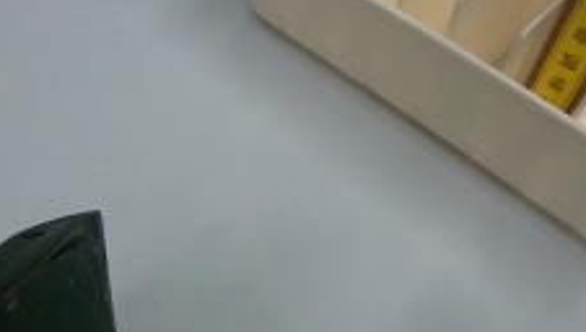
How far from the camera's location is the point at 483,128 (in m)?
0.21

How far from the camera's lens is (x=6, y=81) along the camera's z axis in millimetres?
245

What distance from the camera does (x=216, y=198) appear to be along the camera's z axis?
0.22 m

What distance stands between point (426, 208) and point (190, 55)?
128mm

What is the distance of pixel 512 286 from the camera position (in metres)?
0.20

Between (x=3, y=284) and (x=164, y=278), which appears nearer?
(x=3, y=284)

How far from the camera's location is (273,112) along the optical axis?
0.25 metres

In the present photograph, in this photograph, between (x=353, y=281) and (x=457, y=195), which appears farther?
(x=457, y=195)

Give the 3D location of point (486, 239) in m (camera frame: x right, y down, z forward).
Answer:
(0.075, 0.029, 0.213)

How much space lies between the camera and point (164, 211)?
0.689 ft

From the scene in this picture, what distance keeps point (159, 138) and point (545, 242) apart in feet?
0.52

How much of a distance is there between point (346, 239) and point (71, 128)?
11.8cm

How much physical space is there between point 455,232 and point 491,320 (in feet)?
0.12

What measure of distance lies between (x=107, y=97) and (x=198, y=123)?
40 millimetres

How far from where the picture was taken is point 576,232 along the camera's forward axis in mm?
219

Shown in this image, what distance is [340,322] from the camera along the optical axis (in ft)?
0.61

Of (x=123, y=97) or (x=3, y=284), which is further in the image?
(x=123, y=97)

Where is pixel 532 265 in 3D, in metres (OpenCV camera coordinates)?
(0.092, 0.038, 0.207)

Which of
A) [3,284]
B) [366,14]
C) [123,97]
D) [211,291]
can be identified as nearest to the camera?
[3,284]

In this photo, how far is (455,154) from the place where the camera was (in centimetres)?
23.9

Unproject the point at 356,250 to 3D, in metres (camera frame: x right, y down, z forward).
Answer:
(0.024, 0.031, 0.205)

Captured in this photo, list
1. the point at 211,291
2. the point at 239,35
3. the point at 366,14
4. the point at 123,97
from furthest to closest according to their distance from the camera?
the point at 239,35 → the point at 123,97 → the point at 366,14 → the point at 211,291
